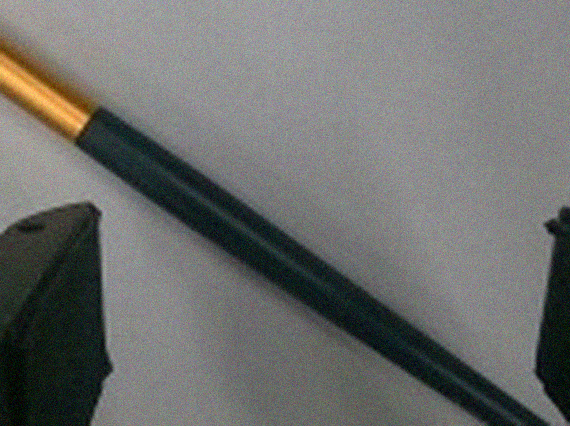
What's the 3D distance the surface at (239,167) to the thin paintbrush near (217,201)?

8 mm

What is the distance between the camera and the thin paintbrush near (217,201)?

127 mm

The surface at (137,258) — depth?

133 mm

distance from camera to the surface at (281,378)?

136 mm

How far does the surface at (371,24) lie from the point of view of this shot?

129 mm

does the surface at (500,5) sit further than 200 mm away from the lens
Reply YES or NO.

NO

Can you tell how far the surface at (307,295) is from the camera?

130 mm

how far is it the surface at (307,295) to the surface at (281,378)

16 mm

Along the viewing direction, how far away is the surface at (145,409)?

136 mm

